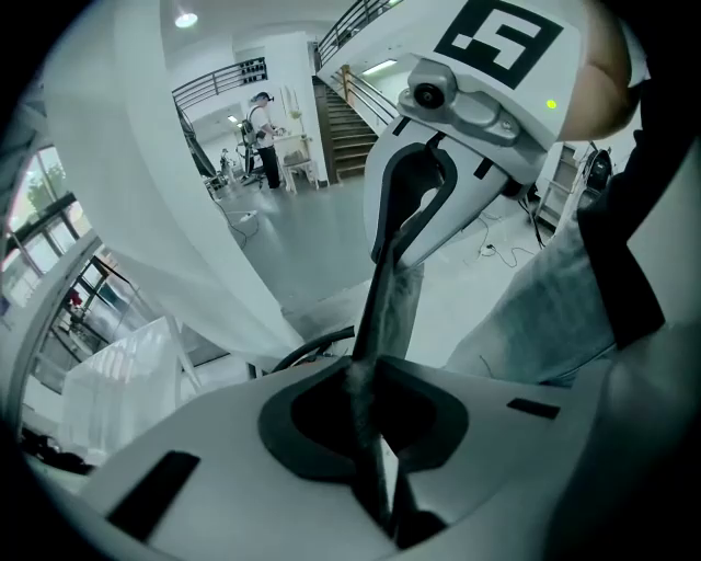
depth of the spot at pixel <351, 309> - 3.3 feet
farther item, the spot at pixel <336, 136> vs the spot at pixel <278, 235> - the spot at pixel <336, 136>
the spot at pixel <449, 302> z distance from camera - 3.6 feet
